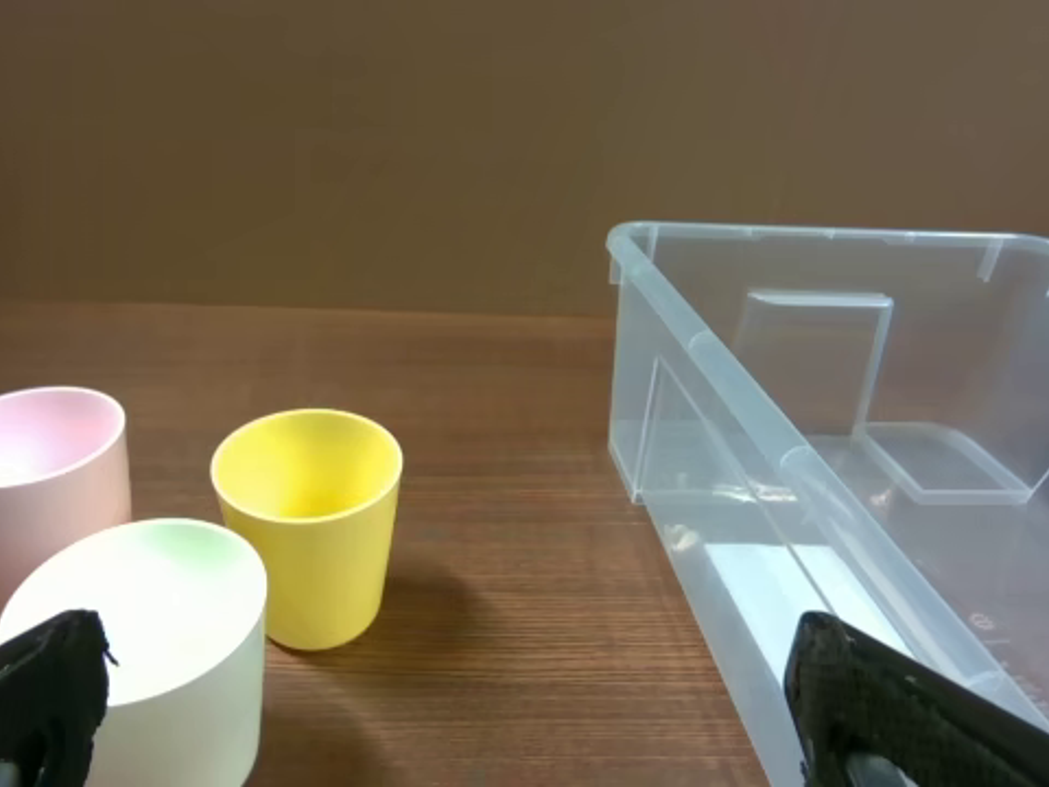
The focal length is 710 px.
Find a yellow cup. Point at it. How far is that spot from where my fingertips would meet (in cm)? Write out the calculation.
Where the fingertips would meet: at (444, 646), depth: about 9.5 cm
Yellow cup: at (307, 466), depth: about 32.8 cm
Forward = object depth - fingertip depth = 32.8 - 9.5 = 23.3 cm
Right of the fingertips: about -6.6 cm
Down from the fingertips: about -0.1 cm
Distance = sqrt(forward^2 + right^2 + down^2) = sqrt(23.3^2 + (-6.6)^2 + (-0.1)^2) = 24.2 cm
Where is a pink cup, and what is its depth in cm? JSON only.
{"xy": [20, 460], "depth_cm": 31.5}
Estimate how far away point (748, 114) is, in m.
0.547
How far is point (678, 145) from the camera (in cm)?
55.8
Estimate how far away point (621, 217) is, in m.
0.587
